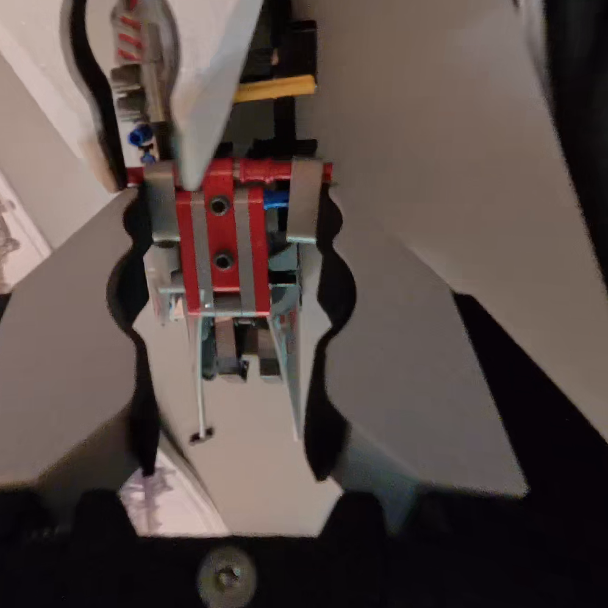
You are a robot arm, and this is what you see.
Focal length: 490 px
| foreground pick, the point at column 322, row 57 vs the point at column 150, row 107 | The point at column 150, row 107. |
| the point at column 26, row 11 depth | 0.08m. |
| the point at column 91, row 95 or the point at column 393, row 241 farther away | The point at column 393, row 241. |
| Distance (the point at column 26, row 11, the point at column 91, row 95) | 0.02m. |
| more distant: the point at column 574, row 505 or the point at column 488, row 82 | The point at column 488, row 82. |
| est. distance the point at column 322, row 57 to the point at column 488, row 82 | 0.07m. |
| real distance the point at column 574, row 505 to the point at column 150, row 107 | 0.12m. |
